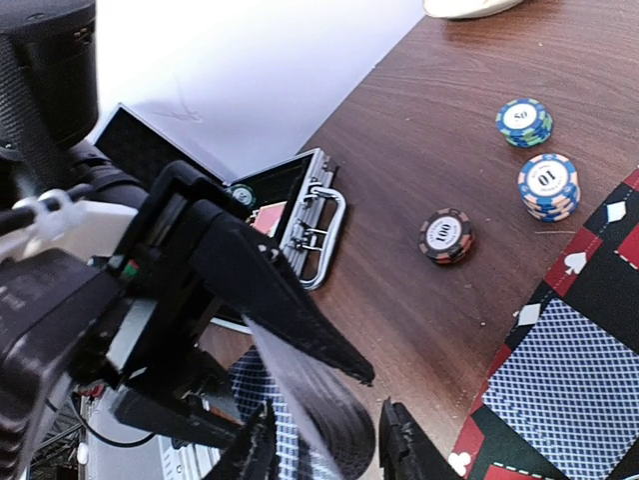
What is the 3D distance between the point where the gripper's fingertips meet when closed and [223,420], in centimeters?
4.8

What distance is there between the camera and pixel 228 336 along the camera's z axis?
14.35 inches

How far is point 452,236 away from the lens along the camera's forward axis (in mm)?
221

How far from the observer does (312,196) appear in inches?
13.12

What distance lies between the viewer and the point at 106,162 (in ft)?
0.454

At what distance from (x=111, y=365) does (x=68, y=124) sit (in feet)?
0.317

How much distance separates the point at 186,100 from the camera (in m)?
0.438

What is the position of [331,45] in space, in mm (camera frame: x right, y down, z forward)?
(12, -286, 452)

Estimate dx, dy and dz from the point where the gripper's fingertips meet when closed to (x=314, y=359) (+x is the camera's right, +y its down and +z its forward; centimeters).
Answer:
(-0.5, -1.4, 1.6)

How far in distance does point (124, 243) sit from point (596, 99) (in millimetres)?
308

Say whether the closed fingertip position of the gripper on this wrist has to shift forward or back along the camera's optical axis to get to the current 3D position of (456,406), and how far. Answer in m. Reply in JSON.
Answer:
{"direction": "forward", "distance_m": 0.080}

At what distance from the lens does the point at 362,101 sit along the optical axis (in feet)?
1.352

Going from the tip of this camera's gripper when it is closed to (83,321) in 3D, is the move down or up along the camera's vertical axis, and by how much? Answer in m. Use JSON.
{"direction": "up", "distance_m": 0.039}

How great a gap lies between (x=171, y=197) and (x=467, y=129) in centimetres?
25.3

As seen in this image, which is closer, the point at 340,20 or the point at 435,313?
the point at 435,313

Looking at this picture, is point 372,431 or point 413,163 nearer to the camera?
point 372,431

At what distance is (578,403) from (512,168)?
166 mm

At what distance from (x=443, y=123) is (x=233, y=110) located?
0.313 metres

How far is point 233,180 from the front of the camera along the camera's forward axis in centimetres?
52.5

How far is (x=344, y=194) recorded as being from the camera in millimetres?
344

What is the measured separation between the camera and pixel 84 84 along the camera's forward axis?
101mm

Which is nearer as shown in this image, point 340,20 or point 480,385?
point 480,385

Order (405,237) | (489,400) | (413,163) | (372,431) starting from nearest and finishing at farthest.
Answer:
(372,431) < (489,400) < (405,237) < (413,163)

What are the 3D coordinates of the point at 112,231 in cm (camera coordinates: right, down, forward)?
(-6.9, -0.2, 9.6)

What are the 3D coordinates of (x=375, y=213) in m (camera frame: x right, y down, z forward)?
(0.046, -0.021, 0.299)

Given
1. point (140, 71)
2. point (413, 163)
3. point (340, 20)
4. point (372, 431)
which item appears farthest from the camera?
point (340, 20)

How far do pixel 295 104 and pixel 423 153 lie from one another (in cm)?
26.7
